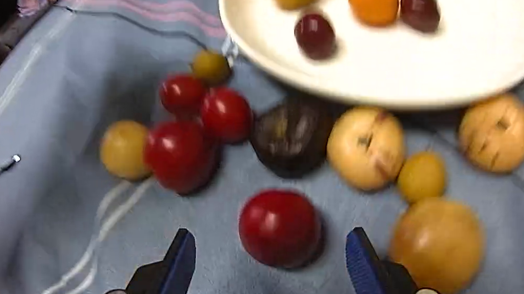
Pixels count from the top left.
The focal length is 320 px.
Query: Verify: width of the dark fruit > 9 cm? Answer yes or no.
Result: No.
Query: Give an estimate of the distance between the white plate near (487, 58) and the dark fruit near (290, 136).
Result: ~14.5 cm
